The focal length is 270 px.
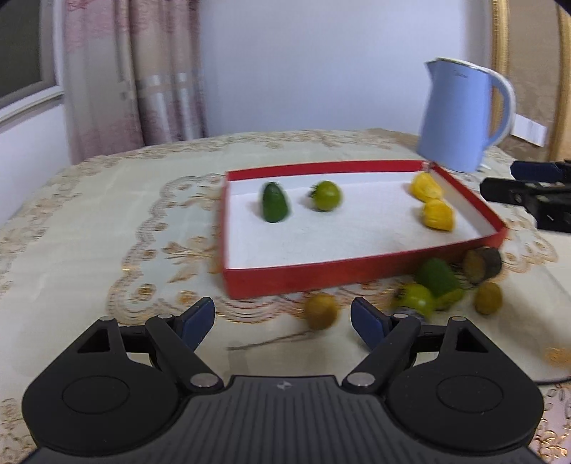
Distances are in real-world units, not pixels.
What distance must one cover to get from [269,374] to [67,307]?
208mm

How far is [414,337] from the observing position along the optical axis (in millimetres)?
80

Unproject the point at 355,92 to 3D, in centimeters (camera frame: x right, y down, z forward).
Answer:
(32.7, -65.8, 105.1)

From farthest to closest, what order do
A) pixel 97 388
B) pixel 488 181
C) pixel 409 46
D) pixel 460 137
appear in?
pixel 409 46
pixel 460 137
pixel 488 181
pixel 97 388

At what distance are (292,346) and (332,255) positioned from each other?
0.341 ft

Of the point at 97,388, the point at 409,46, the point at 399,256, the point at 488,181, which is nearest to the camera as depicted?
the point at 97,388

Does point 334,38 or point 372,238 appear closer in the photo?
point 372,238

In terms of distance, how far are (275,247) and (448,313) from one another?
17.6 cm

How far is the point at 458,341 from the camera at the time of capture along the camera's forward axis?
0.238 feet

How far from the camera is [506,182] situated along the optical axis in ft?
0.46

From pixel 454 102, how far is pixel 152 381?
58.4cm

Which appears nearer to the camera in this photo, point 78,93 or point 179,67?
point 78,93

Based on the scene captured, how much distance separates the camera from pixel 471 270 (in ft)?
0.71

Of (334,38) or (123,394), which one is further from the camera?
(334,38)

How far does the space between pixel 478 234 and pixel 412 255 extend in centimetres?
15.6

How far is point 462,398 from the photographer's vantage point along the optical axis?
45 millimetres

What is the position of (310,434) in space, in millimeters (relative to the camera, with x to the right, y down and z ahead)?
(5, 40, 43)

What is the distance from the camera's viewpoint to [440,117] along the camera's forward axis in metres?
0.43

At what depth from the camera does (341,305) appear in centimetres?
21.0

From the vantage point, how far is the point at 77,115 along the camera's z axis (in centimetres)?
60.7

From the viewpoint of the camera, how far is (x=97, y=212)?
33.3cm

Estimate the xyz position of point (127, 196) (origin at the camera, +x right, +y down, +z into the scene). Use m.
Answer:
(-0.247, -0.065, 0.369)

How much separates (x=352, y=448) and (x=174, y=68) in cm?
118.0
